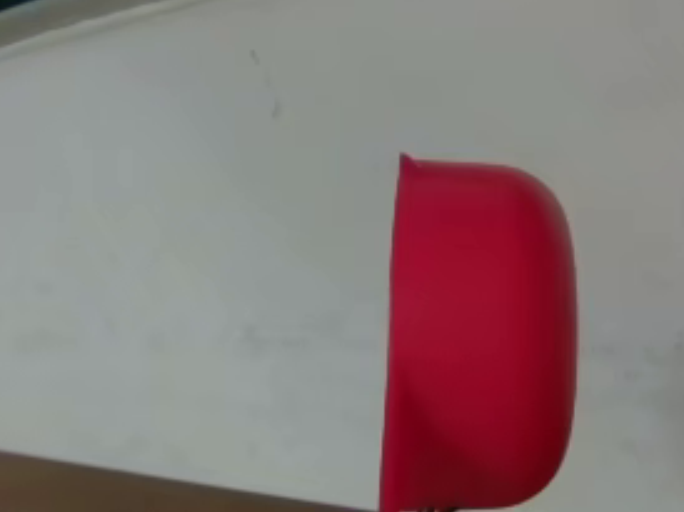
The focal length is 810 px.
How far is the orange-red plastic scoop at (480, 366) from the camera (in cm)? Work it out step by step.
True size ~ 4.3 cm
Opposite edges: (474, 507), (491, 165)
Apparent size = sqrt((491 - 474)**2 + (507 - 165)**2) = 342 px
Depth = focal length * true size / apparent size = 810 * 4.3 / 342 = 10.2 cm
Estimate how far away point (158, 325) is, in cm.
58.4
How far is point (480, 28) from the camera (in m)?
0.355
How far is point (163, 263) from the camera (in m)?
0.544
